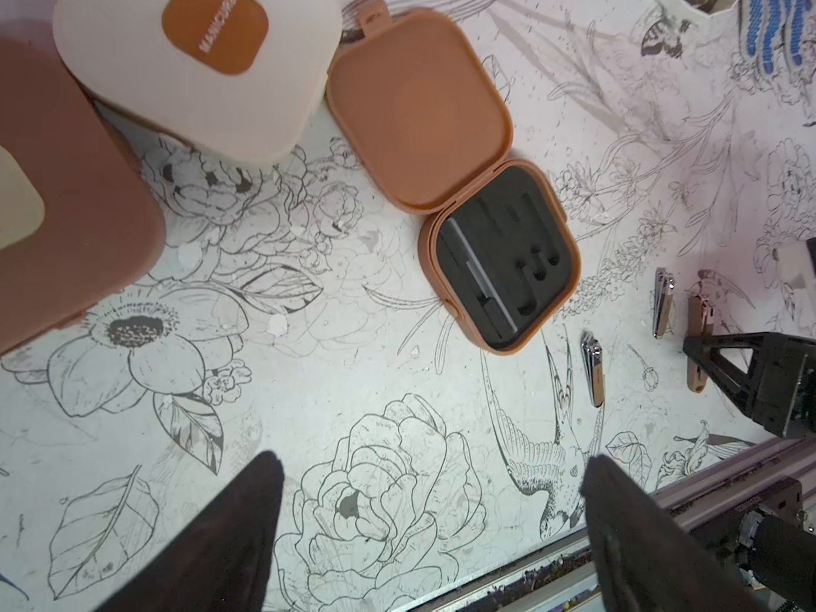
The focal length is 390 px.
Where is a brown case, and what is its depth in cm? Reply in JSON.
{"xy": [417, 109], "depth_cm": 26.1}
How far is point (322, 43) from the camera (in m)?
0.216
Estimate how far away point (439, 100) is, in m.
0.267
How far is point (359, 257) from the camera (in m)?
0.247
